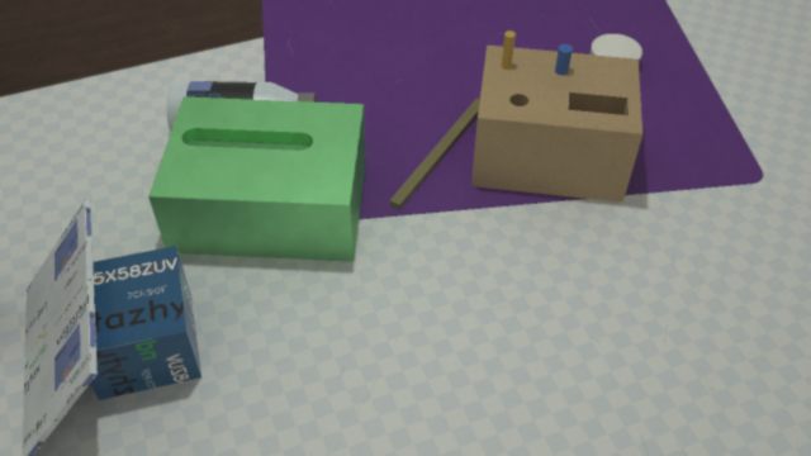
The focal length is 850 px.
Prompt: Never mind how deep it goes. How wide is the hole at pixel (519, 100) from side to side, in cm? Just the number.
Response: 1.4

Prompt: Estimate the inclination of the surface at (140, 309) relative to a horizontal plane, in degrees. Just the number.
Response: 0

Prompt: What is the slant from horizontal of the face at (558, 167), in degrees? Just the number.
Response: 90

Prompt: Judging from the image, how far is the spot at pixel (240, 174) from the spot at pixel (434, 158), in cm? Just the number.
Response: 16.4

